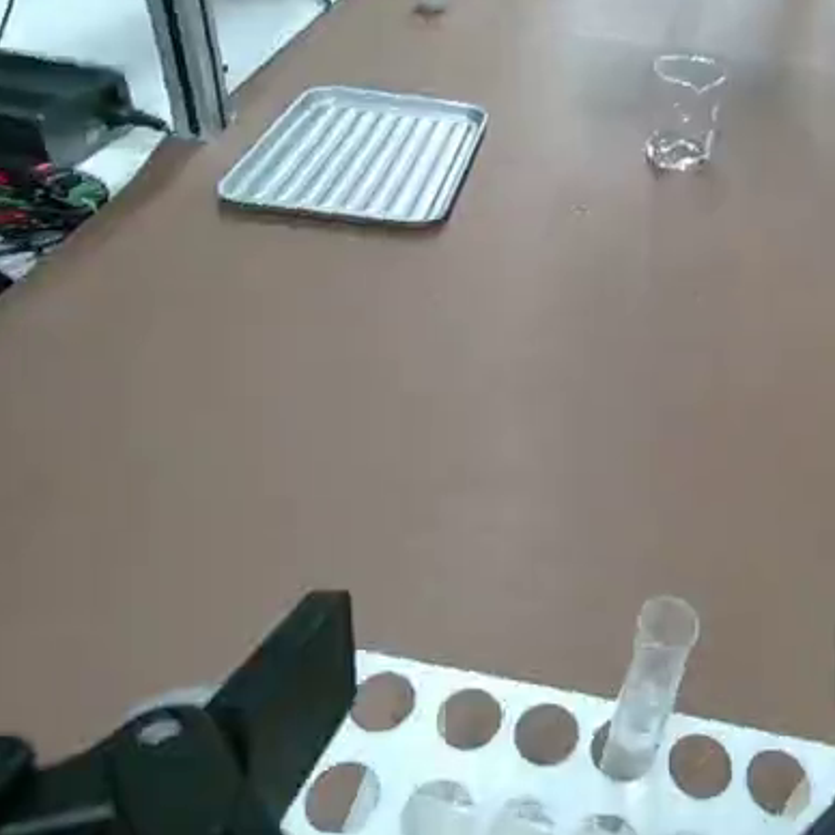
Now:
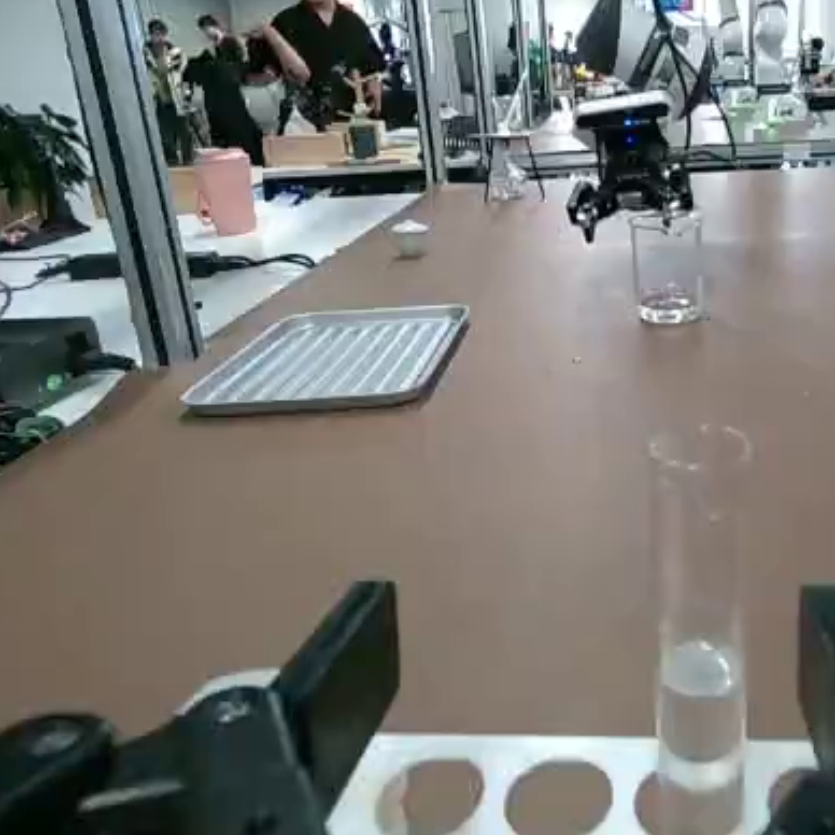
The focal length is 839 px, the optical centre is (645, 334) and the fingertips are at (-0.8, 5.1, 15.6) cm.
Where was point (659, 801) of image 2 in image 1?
[606, 745]
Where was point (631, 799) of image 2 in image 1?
[589, 742]
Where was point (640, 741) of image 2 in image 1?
[602, 700]
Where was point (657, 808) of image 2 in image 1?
[604, 749]
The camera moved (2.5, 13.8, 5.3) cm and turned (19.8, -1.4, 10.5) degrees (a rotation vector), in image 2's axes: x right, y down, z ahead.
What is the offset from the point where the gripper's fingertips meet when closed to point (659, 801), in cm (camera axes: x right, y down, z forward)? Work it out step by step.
In image 1: (606, 745)
Lens distortion: small
Corrected for the turn = (606, 745) rotated by (-19.8, 1.4, -10.5) degrees = (748, 1196)
Disparity in y = 1196 - 801 = 395 px
Pixels from centre = 1196 - 334 = 862 px
Depth = (focal length * move down - pixels from centre * move ahead) / disparity = (839 * 13.8 - 862 * 5.3) / 395 = (11578.2 - 4568.6) / 395 = 7009.6 / 395 = 17.7 cm
Right of the camera = (x - centre x) * depth / focal length = (659 - 645) * 17.7 / 839 = 0.3 cm
Down from the camera = (y - centre y) * depth / focal length = (801 - 334) * 17.7 / 839 = 9.9 cm
From the fingertips = (right, down, depth) - fingertips = (0.3, 9.9, 17.7) - (-0.8, 5.1, 15.6) = (1.1, 4.8, 2.1) cm
Would closing now pinch that exact spot? no
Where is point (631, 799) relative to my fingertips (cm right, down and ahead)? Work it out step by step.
In image 1: (589, 742)
Lens distortion: small
Corrected for the turn = (589, 742) rotated by (-19.8, 1.4, -10.5) degrees = (725, 1196)
Disparity in y = 1196 - 799 = 397 px
Pixels from centre = 1196 - 334 = 862 px
Depth = (focal length * move down - pixels from centre * move ahead) / disparity = (839 * 13.8 - 862 * 5.3) / 397 = (11578.2 - 4568.6) / 397 = 7009.6 / 397 = 17.7 cm
Right of the camera = (x - centre x) * depth / focal length = (631 - 645) * 17.7 / 839 = -0.3 cm
Down from the camera = (y - centre y) * depth / focal length = (799 - 334) * 17.7 / 839 = 9.8 cm
From the fingertips = (right, down, depth) - fingertips = (-0.3, 9.8, 17.7) - (-0.8, 5.1, 15.6) = (0.5, 4.7, 2.1) cm
Would closing now pinch that exact spot? no
